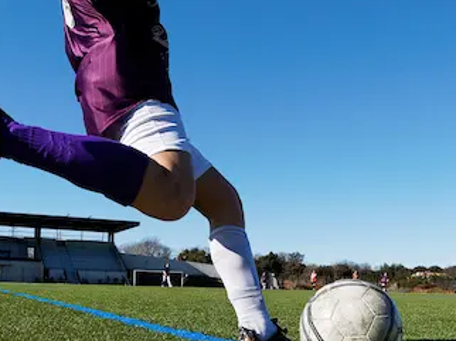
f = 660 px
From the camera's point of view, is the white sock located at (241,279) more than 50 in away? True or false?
True.
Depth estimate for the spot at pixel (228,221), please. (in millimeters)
It's roughly 1915 mm from the lens.
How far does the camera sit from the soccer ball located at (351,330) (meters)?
Roughly 1.505 m.
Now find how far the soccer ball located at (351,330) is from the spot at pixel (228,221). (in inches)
Best guess: 22.7 in.
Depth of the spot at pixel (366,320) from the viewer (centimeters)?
The camera is 151.0 cm from the spot at pixel (366,320).
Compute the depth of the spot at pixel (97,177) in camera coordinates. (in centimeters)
It's roughly 148.6 cm from the lens.
